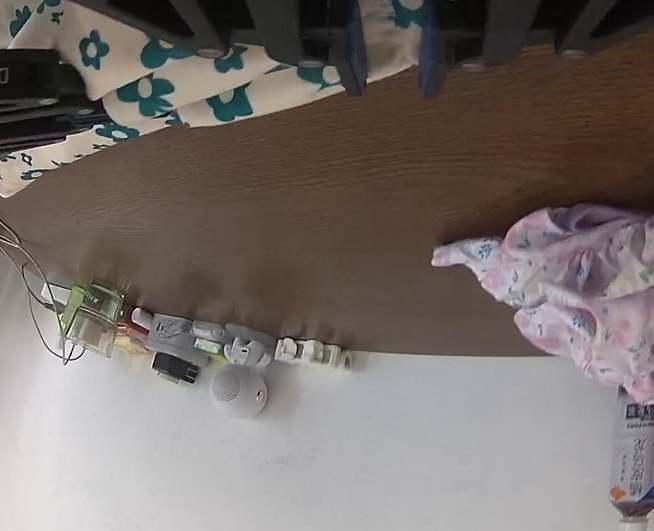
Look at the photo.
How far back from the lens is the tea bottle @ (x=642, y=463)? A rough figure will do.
0.35 metres.

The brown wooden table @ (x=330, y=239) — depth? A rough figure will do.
0.34 metres.

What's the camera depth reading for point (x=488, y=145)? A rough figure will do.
0.21 metres.

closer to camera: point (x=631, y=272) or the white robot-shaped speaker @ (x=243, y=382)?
Point (x=631, y=272).

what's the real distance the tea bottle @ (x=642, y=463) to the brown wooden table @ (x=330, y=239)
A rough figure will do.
0.37 metres.

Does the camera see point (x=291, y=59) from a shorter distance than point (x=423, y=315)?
Yes.

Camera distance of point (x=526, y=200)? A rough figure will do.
0.24 metres.

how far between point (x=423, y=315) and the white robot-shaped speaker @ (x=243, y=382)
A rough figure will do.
0.32 metres.

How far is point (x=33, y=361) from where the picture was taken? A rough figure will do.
1.08 metres.

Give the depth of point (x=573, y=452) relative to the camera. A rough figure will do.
0.44 metres.

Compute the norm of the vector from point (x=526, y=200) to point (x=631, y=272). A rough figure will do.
0.07 metres.

